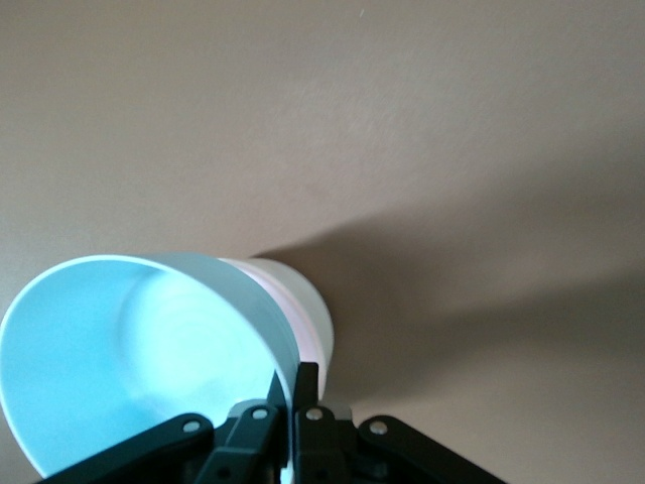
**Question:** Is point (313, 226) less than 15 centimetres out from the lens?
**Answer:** nope

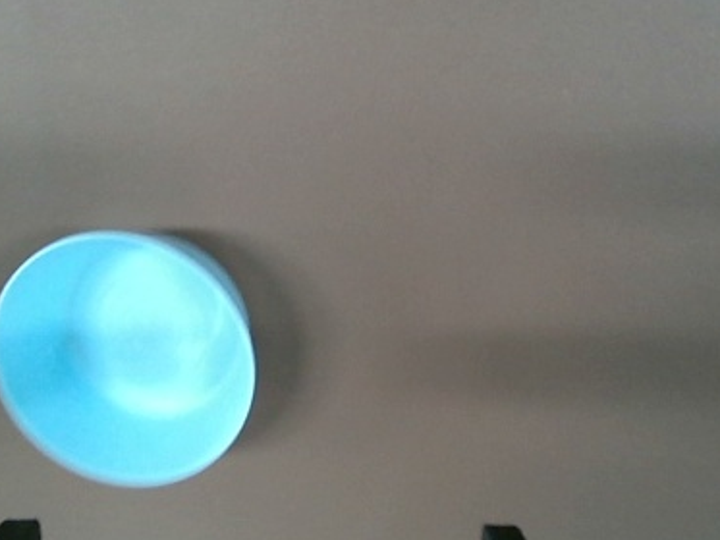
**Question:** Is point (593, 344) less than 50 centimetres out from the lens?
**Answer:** yep

